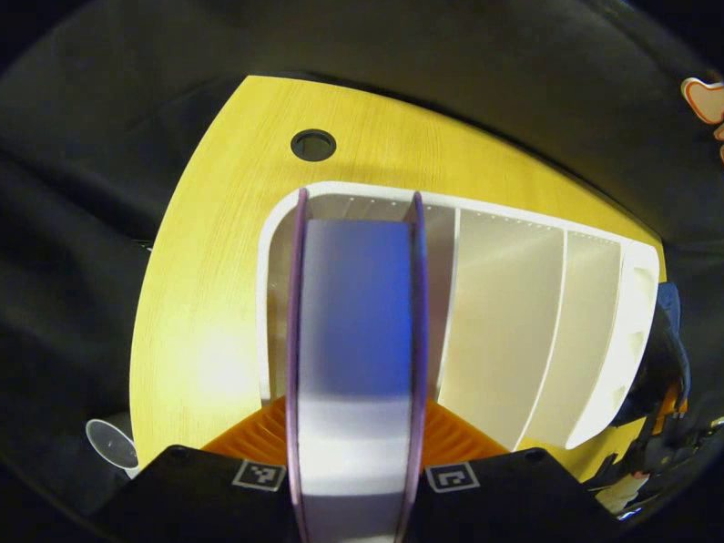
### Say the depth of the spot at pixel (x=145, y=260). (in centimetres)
49.3 centimetres

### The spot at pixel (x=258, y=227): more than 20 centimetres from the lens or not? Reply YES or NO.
YES

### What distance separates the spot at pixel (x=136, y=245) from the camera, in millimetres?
466 millimetres

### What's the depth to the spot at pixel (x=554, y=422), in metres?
0.219 metres

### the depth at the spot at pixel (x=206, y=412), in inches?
9.8 inches

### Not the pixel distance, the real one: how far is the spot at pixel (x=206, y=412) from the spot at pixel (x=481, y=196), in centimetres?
44.0 centimetres

